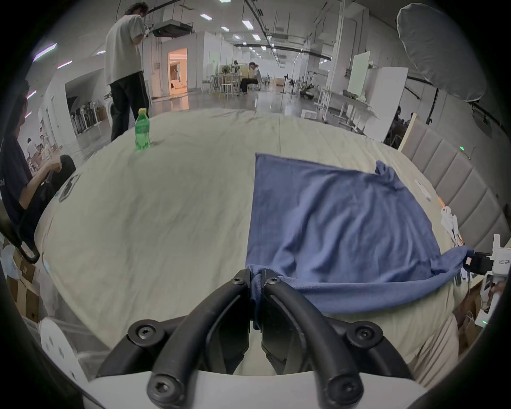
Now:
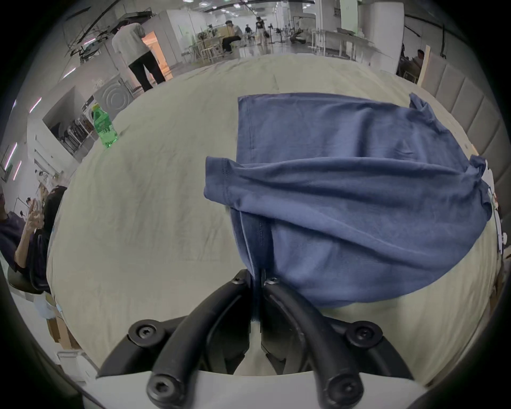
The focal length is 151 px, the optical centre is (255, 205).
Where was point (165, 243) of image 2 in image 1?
[205, 228]
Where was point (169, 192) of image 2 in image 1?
[209, 201]
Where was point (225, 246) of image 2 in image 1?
[243, 234]
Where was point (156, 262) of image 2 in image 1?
[197, 237]
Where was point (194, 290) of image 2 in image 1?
[223, 254]
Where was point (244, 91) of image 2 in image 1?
[259, 147]
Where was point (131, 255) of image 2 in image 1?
[174, 232]
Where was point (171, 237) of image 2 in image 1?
[210, 225]
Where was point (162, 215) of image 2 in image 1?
[204, 212]
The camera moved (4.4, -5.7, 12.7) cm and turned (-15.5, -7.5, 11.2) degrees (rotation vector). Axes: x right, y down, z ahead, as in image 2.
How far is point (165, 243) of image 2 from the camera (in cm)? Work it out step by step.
Same point in image 1: (205, 228)
Lens distortion: too large to triangulate
Depth by eye ≈ 13.7 cm
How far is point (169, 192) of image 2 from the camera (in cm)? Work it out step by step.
Same point in image 1: (209, 201)
Lens distortion: too large to triangulate
Depth by eye ≈ 16.6 cm
